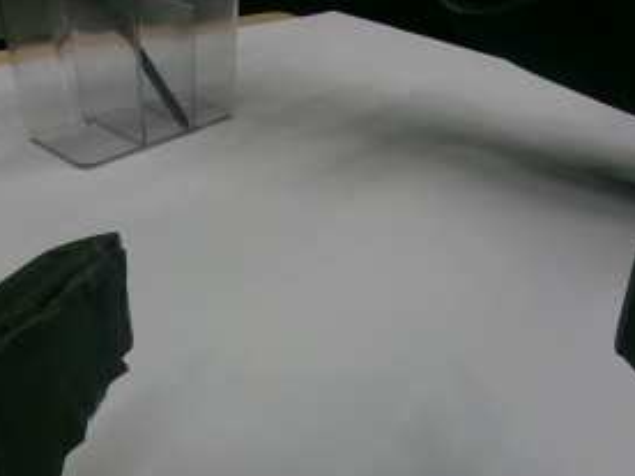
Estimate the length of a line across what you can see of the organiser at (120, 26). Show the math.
Actual size ≈ 13.2 cm
Opposite edges: (12, 64), (233, 64)
Apparent size = 233 − 12 = 221 px
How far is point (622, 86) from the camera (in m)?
0.31
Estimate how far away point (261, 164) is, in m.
0.32
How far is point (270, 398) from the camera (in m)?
0.18
